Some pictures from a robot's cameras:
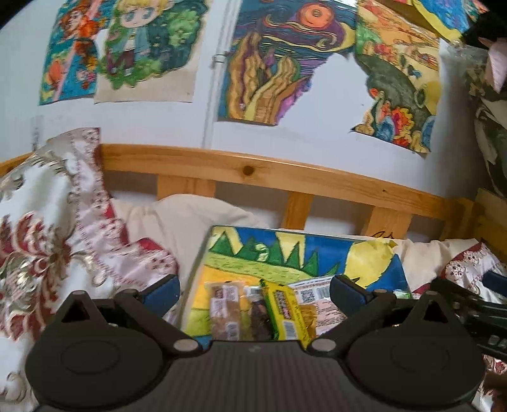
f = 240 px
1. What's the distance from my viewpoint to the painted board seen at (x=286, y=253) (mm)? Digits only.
422
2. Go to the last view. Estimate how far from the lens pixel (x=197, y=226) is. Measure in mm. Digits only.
412
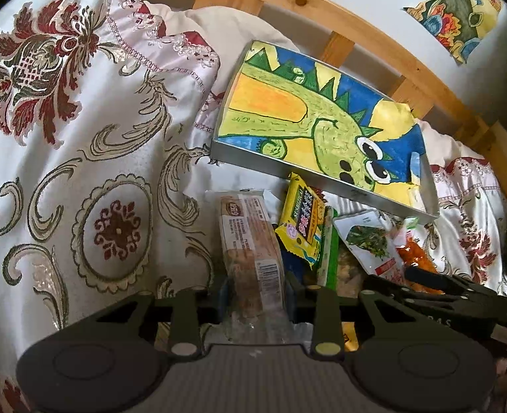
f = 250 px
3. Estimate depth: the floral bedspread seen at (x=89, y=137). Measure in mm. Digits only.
179
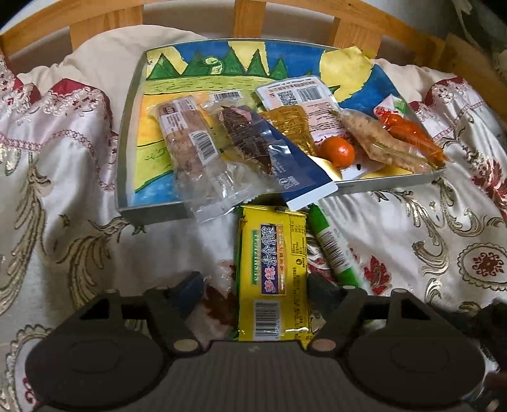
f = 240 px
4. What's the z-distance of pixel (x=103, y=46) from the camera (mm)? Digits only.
200
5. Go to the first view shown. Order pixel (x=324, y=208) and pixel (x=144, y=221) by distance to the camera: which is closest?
pixel (x=144, y=221)
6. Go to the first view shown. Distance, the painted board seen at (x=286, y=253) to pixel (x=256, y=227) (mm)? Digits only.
73
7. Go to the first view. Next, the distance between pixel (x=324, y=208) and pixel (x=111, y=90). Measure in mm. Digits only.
561
